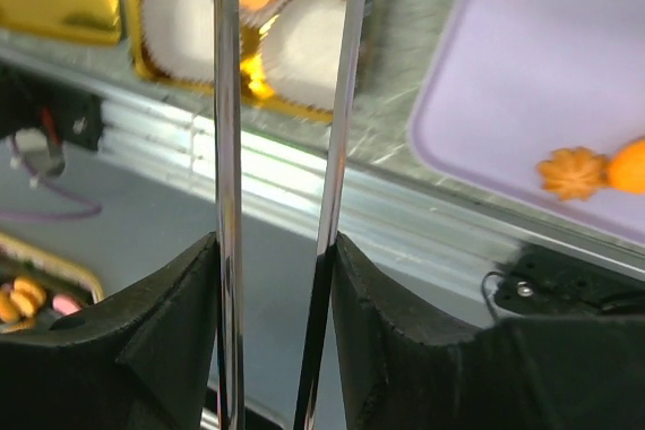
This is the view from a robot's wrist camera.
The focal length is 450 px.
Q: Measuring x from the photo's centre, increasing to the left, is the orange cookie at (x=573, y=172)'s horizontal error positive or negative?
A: negative
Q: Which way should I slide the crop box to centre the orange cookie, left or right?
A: right
